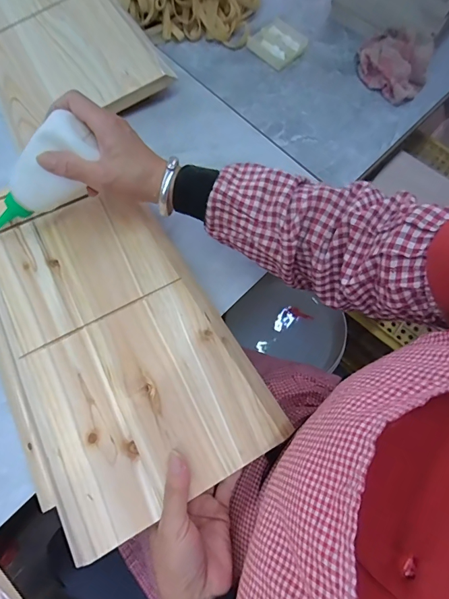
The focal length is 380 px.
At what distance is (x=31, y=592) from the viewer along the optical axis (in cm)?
90.9

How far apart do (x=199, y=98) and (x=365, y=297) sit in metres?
0.40

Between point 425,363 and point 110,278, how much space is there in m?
0.32

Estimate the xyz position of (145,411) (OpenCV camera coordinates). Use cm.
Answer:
(-7.8, 11.1, 37.3)

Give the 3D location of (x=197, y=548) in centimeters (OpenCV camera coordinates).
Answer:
(-2.4, 21.7, 32.8)

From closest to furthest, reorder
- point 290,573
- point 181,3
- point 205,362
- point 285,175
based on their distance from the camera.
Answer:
point 290,573
point 285,175
point 205,362
point 181,3

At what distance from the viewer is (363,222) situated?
1.043 feet

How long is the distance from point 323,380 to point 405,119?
404mm

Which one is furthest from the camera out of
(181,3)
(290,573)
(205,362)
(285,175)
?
(181,3)

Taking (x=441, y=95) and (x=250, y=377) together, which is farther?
(x=441, y=95)

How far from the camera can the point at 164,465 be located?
359mm

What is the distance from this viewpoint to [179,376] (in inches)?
15.21

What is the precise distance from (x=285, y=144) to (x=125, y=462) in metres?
0.45

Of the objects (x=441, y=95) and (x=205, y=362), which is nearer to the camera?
(x=205, y=362)

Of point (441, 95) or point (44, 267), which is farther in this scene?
point (441, 95)

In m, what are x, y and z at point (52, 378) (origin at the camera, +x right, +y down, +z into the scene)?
(-0.174, 0.080, 0.380)

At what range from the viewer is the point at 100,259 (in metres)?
0.42

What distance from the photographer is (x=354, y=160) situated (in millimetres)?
542

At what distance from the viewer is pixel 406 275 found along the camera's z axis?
288 millimetres

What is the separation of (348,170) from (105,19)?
40.1 centimetres

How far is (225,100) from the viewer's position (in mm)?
551

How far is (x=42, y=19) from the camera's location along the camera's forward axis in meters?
0.54

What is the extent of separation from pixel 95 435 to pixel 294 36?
641mm
